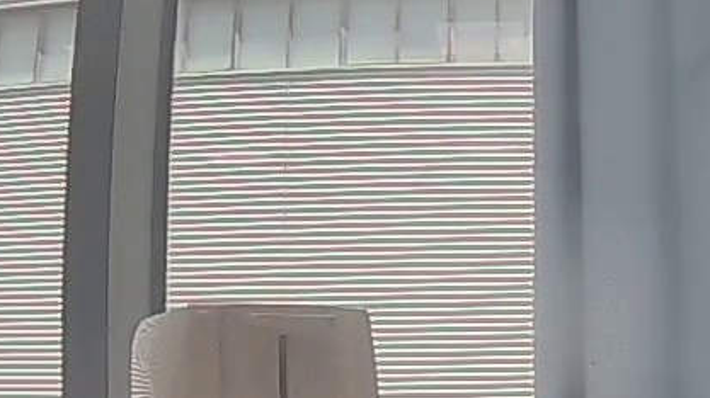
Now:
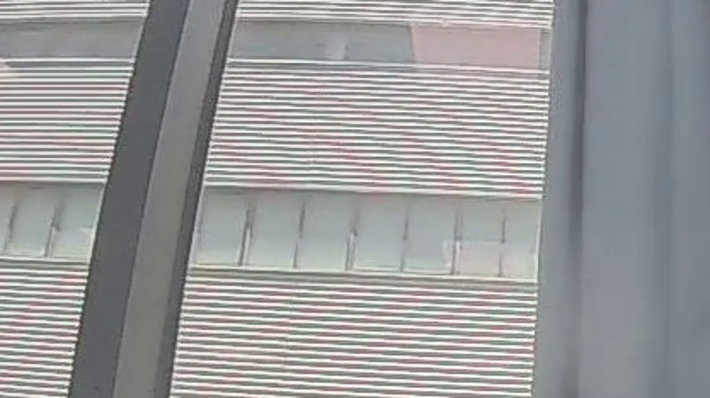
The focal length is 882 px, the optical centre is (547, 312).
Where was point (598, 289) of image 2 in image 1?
[596, 42]
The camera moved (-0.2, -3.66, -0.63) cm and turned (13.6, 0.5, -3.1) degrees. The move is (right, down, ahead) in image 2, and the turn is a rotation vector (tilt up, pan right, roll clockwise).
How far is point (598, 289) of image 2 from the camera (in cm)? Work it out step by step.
In image 1: (596, 42)
Lens distortion: too large to triangulate
Depth ≈ 96.0 cm
